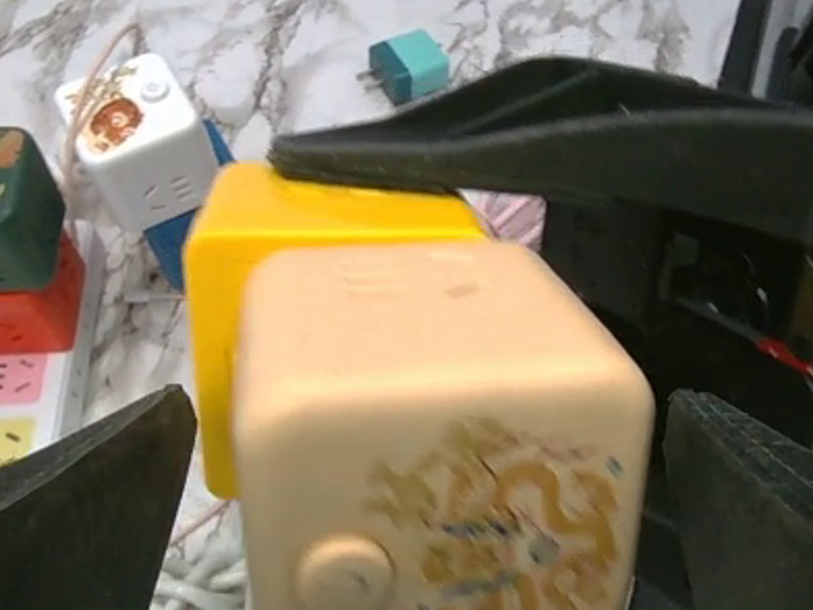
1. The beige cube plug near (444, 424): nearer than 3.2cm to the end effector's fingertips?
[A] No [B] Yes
[A]
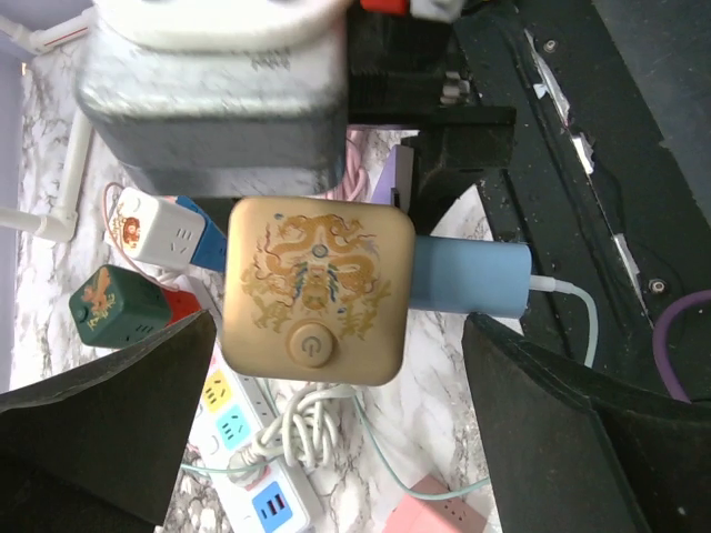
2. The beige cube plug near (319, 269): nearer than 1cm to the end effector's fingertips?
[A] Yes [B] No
[B]
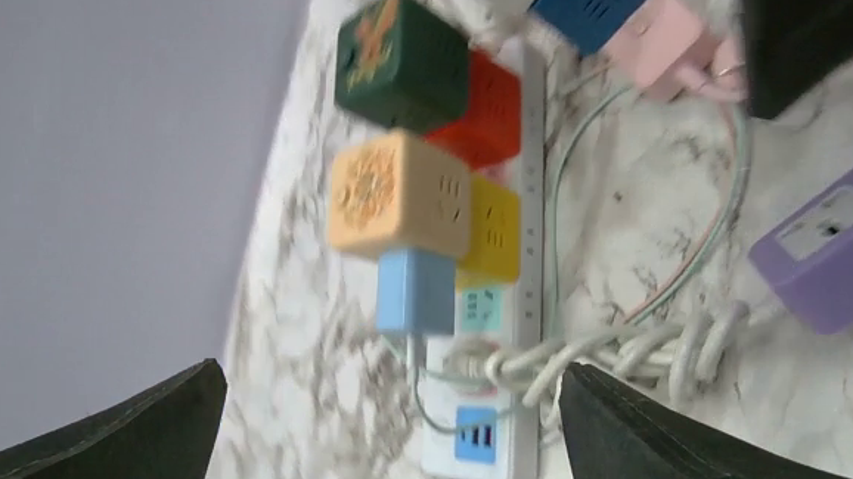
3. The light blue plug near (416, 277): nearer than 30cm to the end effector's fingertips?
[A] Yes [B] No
[A]
